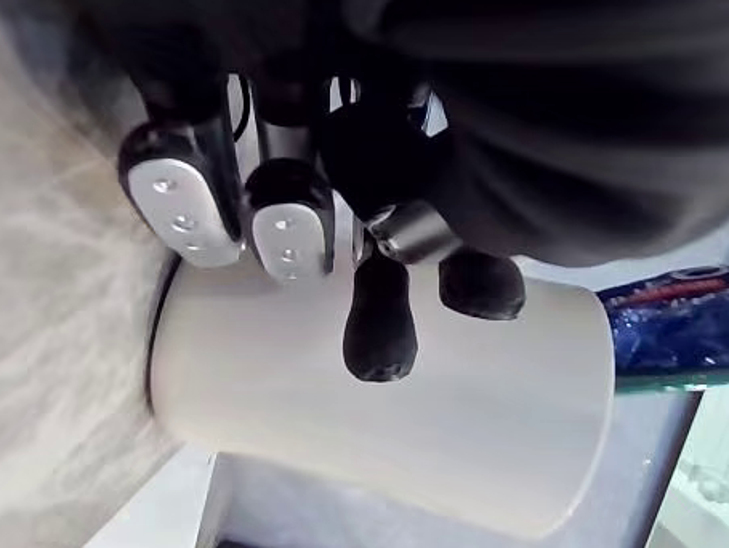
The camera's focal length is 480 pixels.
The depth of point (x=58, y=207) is 83 mm.
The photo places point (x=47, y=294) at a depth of 86 mm.
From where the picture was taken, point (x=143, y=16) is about 67 mm away.
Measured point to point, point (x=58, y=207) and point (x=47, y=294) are 16 mm apart.
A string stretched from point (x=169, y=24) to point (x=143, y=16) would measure 3 mm.
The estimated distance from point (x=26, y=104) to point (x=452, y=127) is 62 mm.
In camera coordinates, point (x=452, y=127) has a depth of 63 mm.
